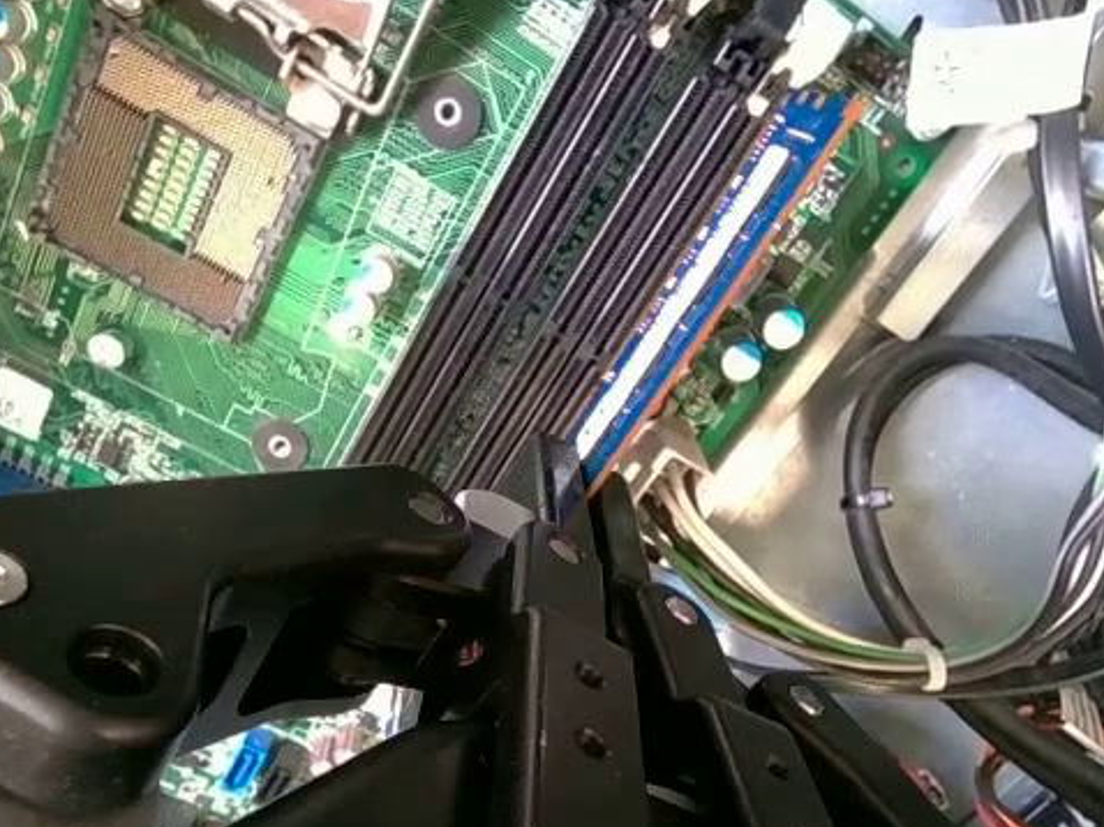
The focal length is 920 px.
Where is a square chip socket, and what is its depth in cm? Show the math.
Location: (172, 181)
Opposite edges: (118, 276), (221, 85)
Span in pixels = √((221 - 118)² + (276 - 85)²) = 217 px
True span ≈ 4.1 cm
Depth = focal length × true span / span in pixels = 920 × 4.1 / 217 = 17.4 cm
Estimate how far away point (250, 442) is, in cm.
19.3
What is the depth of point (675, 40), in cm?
15.2
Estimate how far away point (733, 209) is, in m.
0.152
